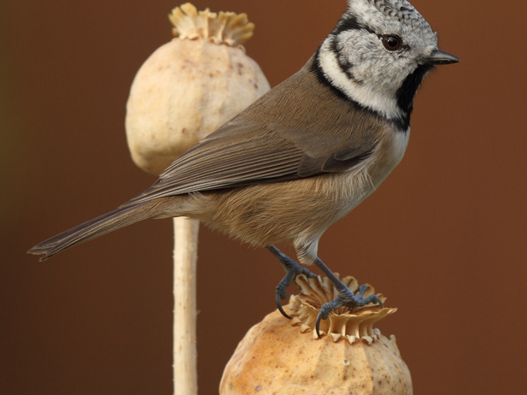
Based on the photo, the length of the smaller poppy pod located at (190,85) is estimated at 4 cm.
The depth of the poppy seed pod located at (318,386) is 26 cm.
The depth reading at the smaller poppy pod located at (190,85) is 31 cm.
